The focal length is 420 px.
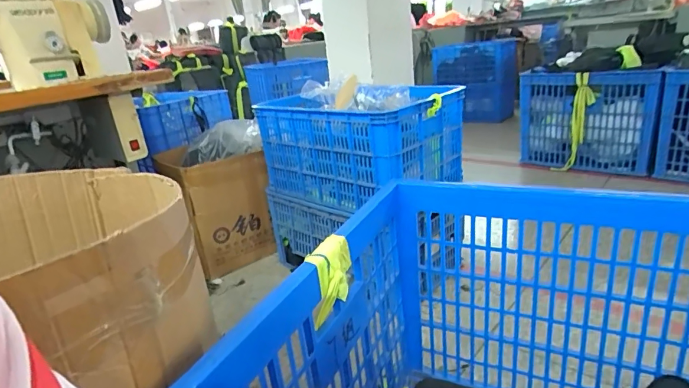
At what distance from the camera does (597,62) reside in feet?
6.963

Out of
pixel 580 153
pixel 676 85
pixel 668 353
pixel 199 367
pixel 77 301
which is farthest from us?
pixel 580 153

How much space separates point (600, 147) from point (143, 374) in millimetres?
2180

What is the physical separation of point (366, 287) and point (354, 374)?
153 millimetres

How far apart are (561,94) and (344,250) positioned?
6.072ft

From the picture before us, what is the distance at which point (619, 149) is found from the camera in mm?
1988

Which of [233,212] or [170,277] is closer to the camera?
[170,277]

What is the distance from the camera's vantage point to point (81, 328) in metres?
0.364

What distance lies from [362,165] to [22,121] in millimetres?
901

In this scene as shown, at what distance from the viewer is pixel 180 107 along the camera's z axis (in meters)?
1.709

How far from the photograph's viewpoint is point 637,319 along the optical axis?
765mm

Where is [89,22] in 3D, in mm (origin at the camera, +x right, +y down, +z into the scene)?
(-716, -481, 1179)

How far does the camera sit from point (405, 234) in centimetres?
89.6

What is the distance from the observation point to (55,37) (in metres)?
1.117

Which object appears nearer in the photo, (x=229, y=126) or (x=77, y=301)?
(x=77, y=301)

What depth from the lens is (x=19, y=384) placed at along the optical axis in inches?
7.06

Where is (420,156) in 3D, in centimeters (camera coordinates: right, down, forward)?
(21.3, -10.7, 119.9)

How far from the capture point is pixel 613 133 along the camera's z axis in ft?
6.457

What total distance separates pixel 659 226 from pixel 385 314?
0.501 meters

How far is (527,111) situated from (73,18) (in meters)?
2.001

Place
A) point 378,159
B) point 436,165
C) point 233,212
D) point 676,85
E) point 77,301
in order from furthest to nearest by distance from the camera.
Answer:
point 676,85, point 233,212, point 436,165, point 378,159, point 77,301

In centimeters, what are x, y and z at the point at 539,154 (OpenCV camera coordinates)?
(105.5, -21.4, 230.1)

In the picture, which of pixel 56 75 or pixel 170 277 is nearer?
pixel 170 277
